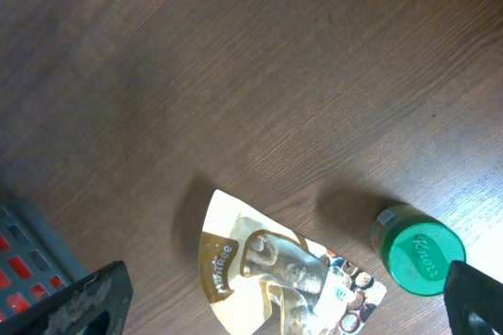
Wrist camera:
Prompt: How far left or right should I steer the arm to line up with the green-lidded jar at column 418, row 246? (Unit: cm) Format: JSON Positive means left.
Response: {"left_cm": -10.7}

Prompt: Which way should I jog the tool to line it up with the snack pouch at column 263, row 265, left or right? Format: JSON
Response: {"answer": "left"}

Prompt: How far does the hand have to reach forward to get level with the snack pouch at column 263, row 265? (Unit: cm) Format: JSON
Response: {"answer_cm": 17.0}

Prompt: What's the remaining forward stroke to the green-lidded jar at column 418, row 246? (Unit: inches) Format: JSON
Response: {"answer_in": 5.2}

